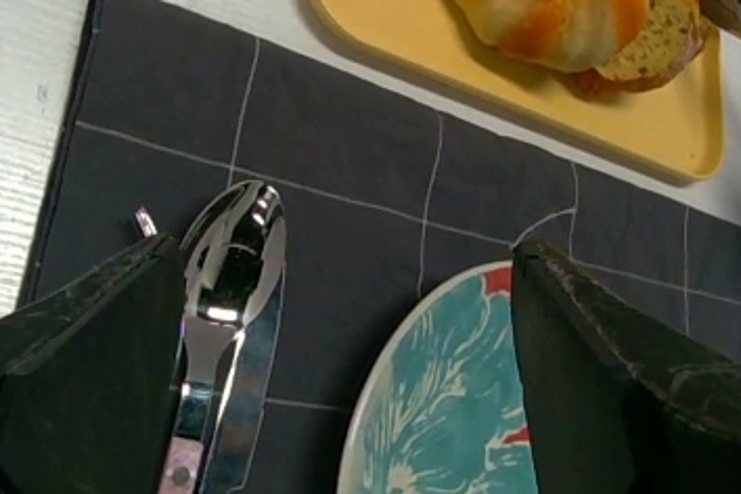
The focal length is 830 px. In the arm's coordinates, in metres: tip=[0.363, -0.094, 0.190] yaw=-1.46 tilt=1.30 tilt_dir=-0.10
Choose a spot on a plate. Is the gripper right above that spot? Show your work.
Plate: at (442, 492)
Spot straight below the gripper: (63, 348)
Gap right in the picture ≈ 0.160 m
Gap up in the picture ≈ -0.049 m
Picture right, in the arm's axes = (cos(yaw), sin(yaw)) = (cos(-1.46), sin(-1.46)) = (0.111, -0.994)
Picture up, in the arm's axes = (-sin(yaw), cos(yaw)) = (0.994, 0.111)
Move = gap right × picture right + gap up × picture up = 0.160 × (0.111, -0.994) + (-0.049) × (0.994, 0.111) = (-0.031, -0.164) m
Target = tip + move = (0.363, -0.094) + (-0.031, -0.164) = (0.332, -0.258) m
Distance to move = √((-0.031)² + (-0.164)²) = 0.167 m
Lined up (within 0.02 m)? 0.167 ≥ 0.02, so no
